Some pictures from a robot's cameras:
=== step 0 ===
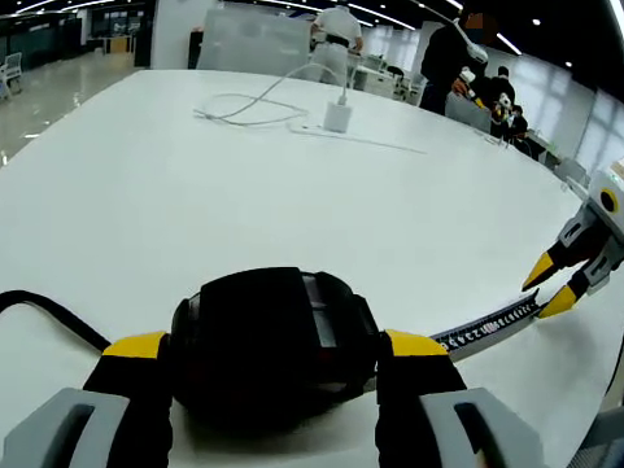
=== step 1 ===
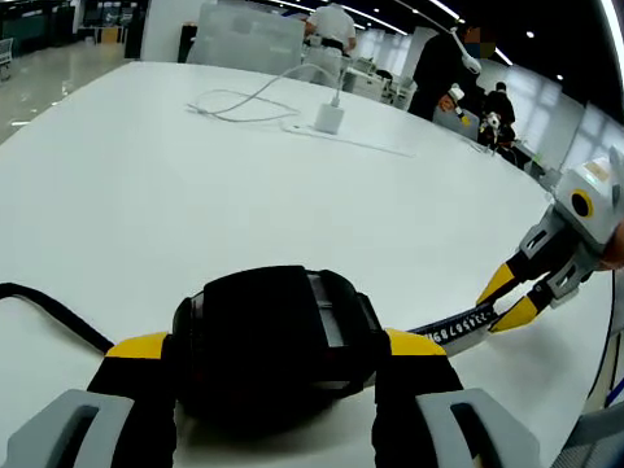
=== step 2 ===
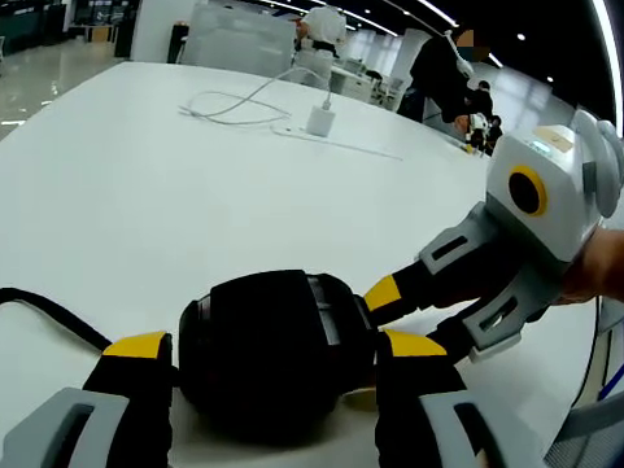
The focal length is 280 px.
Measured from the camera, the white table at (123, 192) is 21.4 cm away.
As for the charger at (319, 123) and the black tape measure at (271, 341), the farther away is the charger.
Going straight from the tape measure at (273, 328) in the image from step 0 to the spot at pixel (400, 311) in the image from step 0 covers 15.1 cm.
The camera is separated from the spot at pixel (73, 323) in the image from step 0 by 10.4 cm.
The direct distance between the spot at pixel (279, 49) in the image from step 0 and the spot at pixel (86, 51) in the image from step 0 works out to 523.4 cm.
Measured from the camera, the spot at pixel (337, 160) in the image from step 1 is 40.6 cm away.
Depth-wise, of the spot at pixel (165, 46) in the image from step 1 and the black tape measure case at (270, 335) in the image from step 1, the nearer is the black tape measure case at (270, 335) in the image from step 1.
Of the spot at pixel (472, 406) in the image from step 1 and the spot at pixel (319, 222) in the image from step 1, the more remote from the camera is the spot at pixel (319, 222) in the image from step 1.
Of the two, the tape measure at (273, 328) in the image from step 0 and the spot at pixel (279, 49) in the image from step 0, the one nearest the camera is the tape measure at (273, 328) in the image from step 0.
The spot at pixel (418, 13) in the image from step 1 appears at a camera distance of 392.0 cm.
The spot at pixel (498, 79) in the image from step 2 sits 427.7 cm from the camera.
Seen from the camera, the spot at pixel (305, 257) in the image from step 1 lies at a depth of 22.7 cm.
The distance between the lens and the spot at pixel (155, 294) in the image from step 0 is 15.8 cm.
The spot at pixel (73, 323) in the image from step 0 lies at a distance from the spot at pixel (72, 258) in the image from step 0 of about 7.5 cm.
